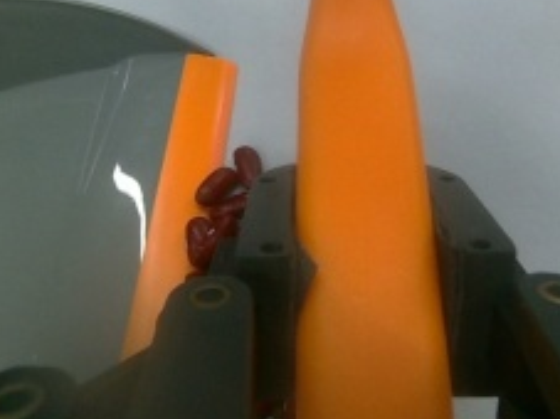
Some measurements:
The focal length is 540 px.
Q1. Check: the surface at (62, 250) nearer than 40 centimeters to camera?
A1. yes

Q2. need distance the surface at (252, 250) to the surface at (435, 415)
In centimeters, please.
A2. 3.4 centimeters

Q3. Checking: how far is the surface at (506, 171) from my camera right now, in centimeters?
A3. 15.7 centimeters

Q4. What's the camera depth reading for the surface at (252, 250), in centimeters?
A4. 8.0 centimeters

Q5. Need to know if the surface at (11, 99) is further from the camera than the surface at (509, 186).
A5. yes

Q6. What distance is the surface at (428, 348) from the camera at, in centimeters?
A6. 7.7 centimeters

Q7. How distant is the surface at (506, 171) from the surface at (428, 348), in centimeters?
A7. 9.8 centimeters

